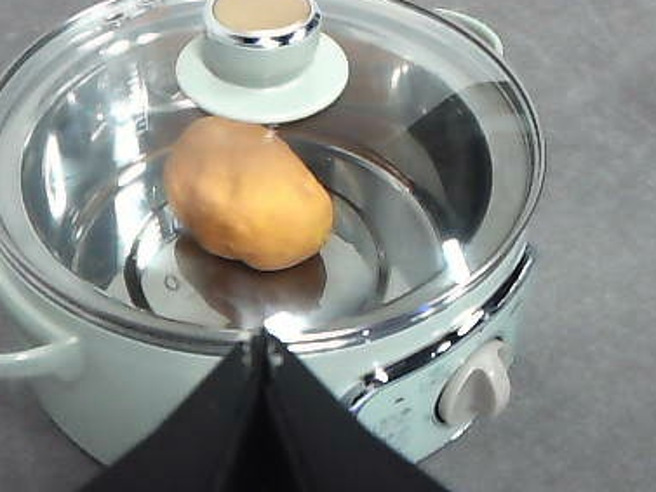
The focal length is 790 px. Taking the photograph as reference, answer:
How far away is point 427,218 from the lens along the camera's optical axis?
0.43 meters

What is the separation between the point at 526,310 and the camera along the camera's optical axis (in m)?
0.46

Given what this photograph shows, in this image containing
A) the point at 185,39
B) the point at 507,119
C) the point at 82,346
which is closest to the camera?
the point at 82,346

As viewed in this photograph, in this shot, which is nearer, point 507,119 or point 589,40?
point 507,119

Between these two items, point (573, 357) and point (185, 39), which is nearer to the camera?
point (185, 39)

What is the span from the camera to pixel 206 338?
0.869ft

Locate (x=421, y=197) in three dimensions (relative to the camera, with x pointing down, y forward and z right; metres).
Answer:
(-0.027, 0.434, 0.051)

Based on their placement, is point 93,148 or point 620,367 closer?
point 93,148

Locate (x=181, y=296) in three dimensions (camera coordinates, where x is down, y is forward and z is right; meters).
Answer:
(0.026, 0.409, -0.076)

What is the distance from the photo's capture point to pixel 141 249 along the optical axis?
0.42m

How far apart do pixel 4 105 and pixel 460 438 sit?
268 mm

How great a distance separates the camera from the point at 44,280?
27.5 cm

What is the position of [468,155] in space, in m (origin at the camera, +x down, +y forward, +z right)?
(-0.043, 0.382, 0.067)

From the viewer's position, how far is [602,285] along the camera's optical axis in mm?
471

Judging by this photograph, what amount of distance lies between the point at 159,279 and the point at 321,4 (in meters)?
0.17

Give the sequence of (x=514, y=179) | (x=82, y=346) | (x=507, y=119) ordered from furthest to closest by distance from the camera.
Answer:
(x=507, y=119)
(x=514, y=179)
(x=82, y=346)

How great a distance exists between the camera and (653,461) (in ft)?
1.31

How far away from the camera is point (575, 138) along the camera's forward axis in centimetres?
55.8

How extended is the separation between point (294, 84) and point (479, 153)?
0.11 metres

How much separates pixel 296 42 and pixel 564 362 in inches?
9.43

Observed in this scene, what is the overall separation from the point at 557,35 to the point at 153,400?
486mm

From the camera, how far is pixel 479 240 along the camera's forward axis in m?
0.32

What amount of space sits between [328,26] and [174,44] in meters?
0.08
